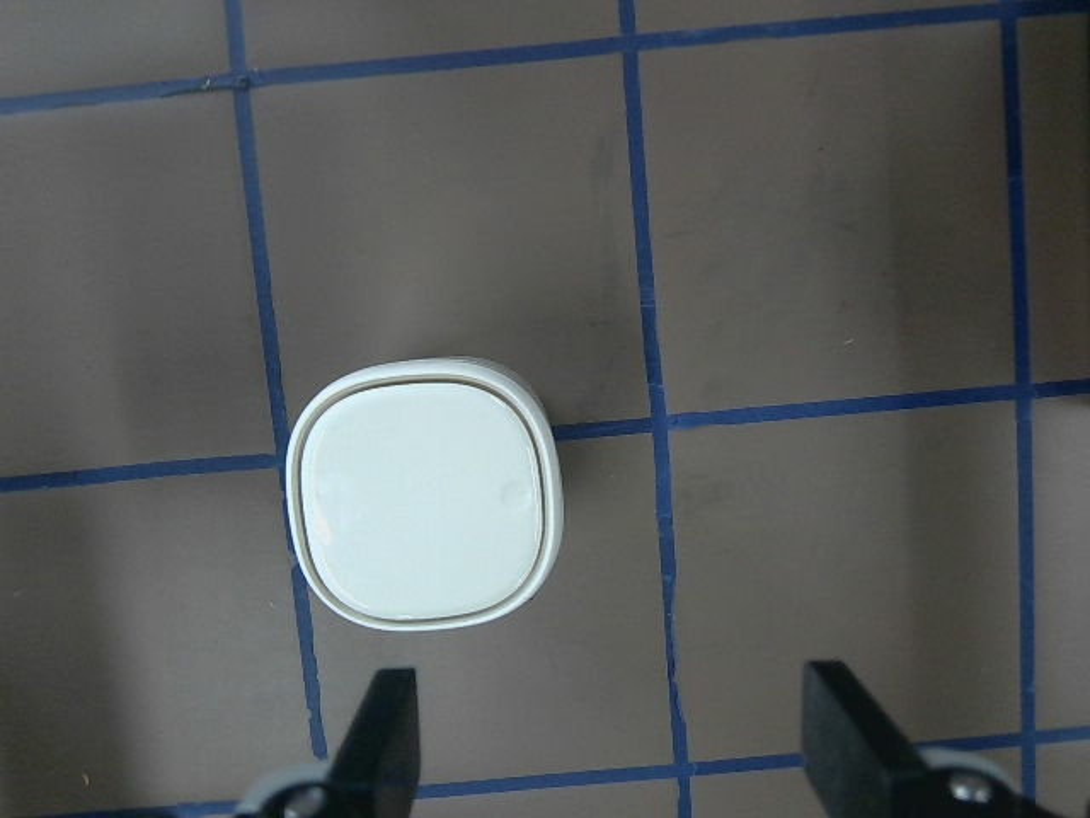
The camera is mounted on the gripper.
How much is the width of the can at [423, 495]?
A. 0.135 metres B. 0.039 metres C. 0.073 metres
A.
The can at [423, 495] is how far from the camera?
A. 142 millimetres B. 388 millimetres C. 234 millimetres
B.
